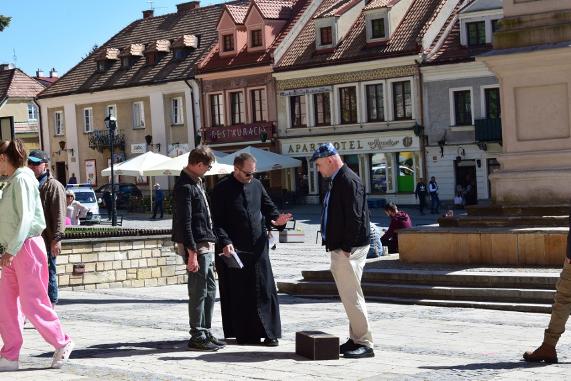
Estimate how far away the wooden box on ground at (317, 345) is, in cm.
865.6
